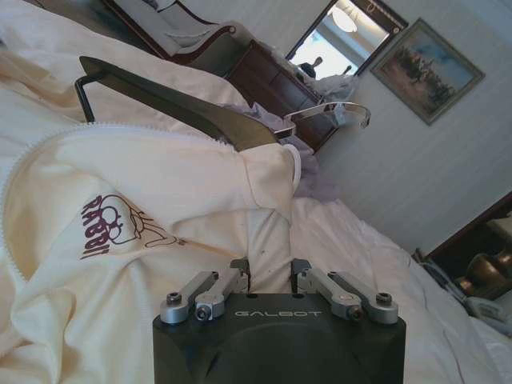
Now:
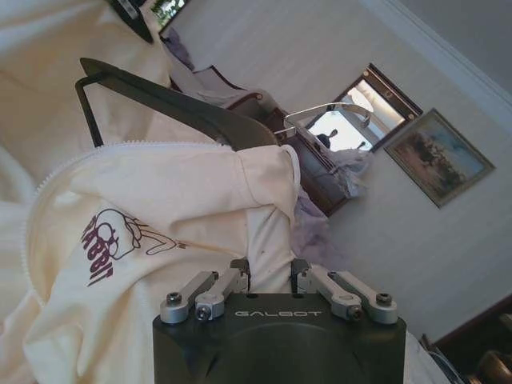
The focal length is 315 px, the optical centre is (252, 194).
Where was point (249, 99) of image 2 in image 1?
[221, 34]
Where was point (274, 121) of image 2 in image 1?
[251, 55]
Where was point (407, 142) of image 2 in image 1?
[394, 60]
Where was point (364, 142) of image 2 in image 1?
[350, 65]
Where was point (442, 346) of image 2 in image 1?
[435, 257]
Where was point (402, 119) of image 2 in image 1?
[387, 35]
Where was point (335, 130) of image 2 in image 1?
[319, 58]
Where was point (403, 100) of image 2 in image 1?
[387, 13]
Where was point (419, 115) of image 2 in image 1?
[405, 28]
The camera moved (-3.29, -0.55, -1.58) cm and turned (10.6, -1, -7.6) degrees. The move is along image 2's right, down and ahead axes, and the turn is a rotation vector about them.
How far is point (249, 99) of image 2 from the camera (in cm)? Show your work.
In image 1: (221, 34)
Lens distortion: small
With the camera's turn undone = (221, 34) rotated by (-10.6, 1, 7.6) degrees = (245, 100)
Disparity in x = 245 − 249 = -4 px, too small to triangulate
Depth by eye ≈ 295.3 cm
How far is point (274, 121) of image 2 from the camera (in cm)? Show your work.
In image 1: (251, 55)
Lens distortion: small
With the camera's turn undone = (251, 55) rotated by (-10.6, 1, 7.6) degrees = (270, 121)
Disparity in x = 270 − 274 = -4 px, too small to triangulate
Depth by eye ≈ 309.7 cm
